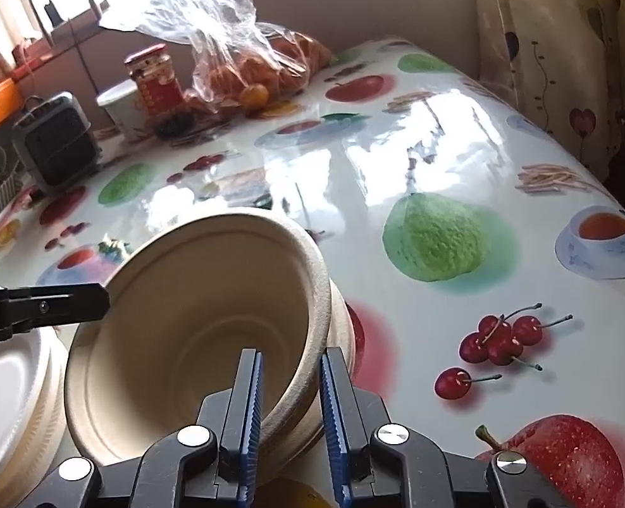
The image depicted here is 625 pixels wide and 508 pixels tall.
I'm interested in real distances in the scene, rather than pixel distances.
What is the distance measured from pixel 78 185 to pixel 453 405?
0.557 meters

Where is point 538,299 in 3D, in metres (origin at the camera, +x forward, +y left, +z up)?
(0.197, -0.130, -0.026)

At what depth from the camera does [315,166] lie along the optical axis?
0.361 meters

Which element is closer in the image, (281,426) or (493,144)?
(281,426)

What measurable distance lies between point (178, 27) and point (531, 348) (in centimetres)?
59.4

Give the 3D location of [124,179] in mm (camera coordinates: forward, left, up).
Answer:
(457, 243, 98)

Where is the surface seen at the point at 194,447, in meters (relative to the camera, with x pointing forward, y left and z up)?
(0.071, 0.024, -0.040)

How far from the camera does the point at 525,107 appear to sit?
0.480 m

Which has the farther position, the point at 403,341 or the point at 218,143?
the point at 218,143

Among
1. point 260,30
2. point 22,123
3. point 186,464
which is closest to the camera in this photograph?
point 186,464

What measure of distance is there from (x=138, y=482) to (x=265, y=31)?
60.0 cm

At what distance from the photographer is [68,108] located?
45.9 centimetres

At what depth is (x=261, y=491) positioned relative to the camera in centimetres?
15.8

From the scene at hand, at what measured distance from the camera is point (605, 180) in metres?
0.459

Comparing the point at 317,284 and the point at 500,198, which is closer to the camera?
the point at 317,284

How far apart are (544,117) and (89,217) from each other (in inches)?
24.63

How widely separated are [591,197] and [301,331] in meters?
0.239

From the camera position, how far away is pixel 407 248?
25.5cm

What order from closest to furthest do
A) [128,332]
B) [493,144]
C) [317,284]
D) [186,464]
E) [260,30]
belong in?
1. [186,464]
2. [317,284]
3. [128,332]
4. [493,144]
5. [260,30]

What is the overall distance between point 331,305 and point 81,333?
0.122 metres

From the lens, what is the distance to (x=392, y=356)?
0.656 feet

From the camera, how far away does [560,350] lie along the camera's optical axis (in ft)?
0.558

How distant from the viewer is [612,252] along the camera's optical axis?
0.197 m
